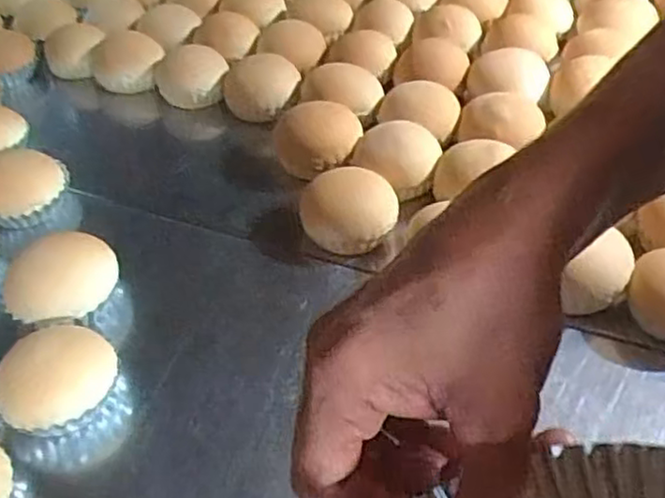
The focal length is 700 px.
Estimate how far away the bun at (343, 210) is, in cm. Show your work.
Edges: (298, 209), (399, 209)
Actual size ~ 9.9 cm
Apparent size = 399 - 298 = 101 px
Distance from the camera = focal length * actual size / apparent size = 700 * 9.9 / 101 = 68.6 cm
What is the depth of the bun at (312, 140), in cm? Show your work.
Edges: (272, 135), (362, 135)
Actual size ~ 9.7 cm
Apparent size = 362 - 272 = 90 px
Distance from the camera = focal length * actual size / apparent size = 700 * 9.7 / 90 = 75.4 cm
